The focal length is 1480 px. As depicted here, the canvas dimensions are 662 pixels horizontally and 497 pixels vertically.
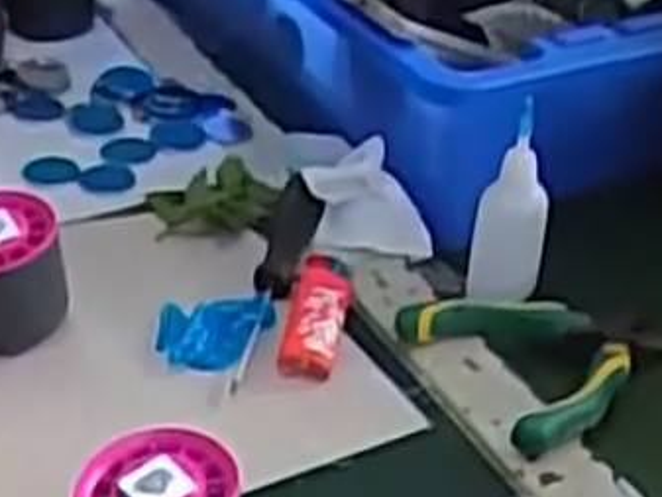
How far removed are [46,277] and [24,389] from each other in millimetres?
50

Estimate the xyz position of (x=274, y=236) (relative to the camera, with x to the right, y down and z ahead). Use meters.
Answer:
(-0.028, -0.006, 0.729)

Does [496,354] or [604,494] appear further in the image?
[496,354]

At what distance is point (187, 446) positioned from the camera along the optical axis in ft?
1.749

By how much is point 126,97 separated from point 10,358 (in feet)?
0.790

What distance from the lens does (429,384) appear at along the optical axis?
2.183 ft

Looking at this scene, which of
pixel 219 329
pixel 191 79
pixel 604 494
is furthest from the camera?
pixel 191 79

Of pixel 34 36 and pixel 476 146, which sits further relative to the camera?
pixel 34 36

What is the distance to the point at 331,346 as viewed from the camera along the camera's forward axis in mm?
674

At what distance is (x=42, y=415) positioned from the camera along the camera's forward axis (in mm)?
628

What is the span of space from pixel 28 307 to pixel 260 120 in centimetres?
24.9

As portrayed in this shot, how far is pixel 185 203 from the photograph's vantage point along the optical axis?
759 millimetres

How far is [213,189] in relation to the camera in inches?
30.20

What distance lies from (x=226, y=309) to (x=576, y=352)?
16.3 cm

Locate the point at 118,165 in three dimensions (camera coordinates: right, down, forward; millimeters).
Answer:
(-115, -45, 803)

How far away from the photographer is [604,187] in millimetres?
826

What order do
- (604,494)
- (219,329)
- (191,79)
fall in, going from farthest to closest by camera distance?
(191,79) > (219,329) > (604,494)

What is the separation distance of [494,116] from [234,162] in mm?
163

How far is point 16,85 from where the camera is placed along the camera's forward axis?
88.3cm

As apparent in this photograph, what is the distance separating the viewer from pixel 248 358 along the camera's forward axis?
0.662 metres

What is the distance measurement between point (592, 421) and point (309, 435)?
120mm

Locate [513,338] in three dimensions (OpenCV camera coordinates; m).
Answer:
(0.085, 0.042, 0.693)

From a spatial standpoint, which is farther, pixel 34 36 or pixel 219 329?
pixel 34 36
